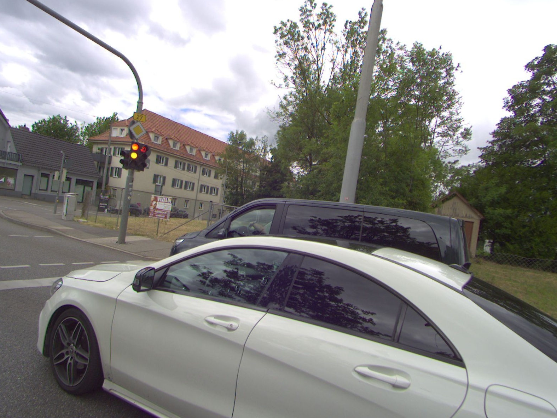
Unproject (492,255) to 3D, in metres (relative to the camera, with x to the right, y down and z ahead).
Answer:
(13.01, 2.72, 21.91)

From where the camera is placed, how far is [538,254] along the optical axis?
1982 cm

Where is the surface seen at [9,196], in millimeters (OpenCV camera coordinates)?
(-27701, -1180, 34687)

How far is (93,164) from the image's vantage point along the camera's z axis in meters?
44.1

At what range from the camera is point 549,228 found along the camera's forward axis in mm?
19493

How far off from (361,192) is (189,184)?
50346 mm

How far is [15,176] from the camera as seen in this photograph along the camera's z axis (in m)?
36.0

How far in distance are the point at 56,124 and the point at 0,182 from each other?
16.0 meters

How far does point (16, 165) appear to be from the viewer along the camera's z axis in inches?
1375

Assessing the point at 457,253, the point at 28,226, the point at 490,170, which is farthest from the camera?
the point at 490,170

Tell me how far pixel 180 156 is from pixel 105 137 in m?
11.2

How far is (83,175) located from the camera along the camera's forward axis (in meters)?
41.4

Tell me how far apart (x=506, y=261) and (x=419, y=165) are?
11354 mm

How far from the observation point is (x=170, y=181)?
54.1 m

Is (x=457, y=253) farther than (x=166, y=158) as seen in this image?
No

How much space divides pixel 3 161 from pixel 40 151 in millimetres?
4956

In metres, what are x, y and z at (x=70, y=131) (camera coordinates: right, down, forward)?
(-29.72, -10.60, 48.62)

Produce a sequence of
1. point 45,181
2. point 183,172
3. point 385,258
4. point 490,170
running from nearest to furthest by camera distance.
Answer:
point 385,258
point 490,170
point 45,181
point 183,172

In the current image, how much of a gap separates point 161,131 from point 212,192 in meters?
14.5

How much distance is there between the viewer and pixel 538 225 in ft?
65.7

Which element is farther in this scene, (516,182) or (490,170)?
(490,170)

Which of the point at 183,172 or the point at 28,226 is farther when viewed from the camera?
the point at 183,172

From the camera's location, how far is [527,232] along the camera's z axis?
2060cm
